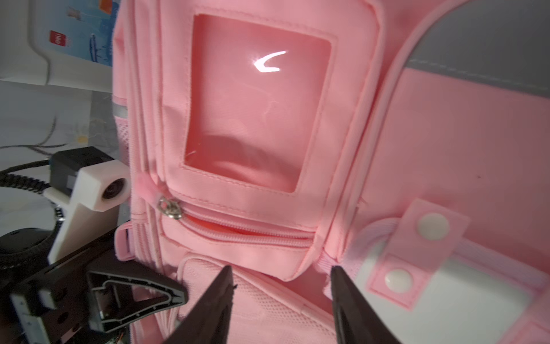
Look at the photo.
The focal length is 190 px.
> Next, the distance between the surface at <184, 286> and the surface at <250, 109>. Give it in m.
Somewhere around 0.152 metres.
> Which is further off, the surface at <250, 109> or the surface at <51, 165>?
I'd go with the surface at <51, 165>.
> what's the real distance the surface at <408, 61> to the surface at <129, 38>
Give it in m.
I'd say 0.146 metres.
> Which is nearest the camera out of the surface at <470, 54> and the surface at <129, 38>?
The surface at <470, 54> sits closer.
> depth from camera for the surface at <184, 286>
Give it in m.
I'd estimate 0.165 metres.
